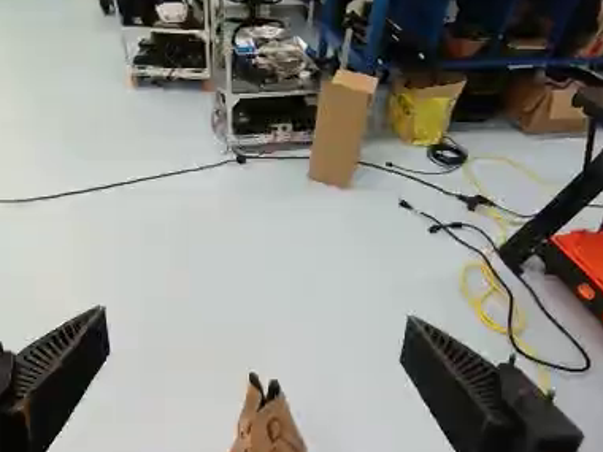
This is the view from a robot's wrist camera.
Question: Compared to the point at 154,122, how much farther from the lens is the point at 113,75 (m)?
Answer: 0.42 m

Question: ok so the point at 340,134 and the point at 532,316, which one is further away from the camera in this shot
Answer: The point at 340,134

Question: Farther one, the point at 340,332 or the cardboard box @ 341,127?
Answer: The cardboard box @ 341,127

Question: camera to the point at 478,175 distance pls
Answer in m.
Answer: 1.97 m

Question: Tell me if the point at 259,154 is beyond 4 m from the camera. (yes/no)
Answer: No

